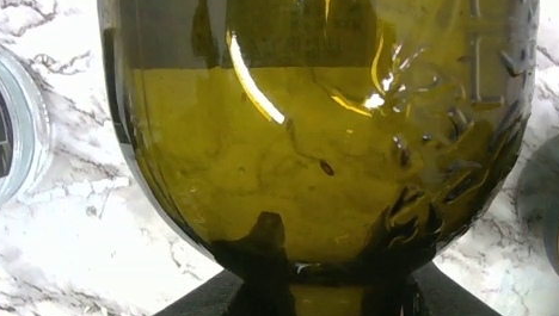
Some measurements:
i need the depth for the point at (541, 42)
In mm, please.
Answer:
Close to 238 mm.
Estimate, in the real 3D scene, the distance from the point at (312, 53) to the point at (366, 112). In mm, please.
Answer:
~11 mm
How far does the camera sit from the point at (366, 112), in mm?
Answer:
Its depth is about 75 mm.
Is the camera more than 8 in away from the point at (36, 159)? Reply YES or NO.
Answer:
YES
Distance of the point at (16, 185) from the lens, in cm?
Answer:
26.5 cm from the camera.
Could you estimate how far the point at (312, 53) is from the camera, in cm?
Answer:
7.3 cm.
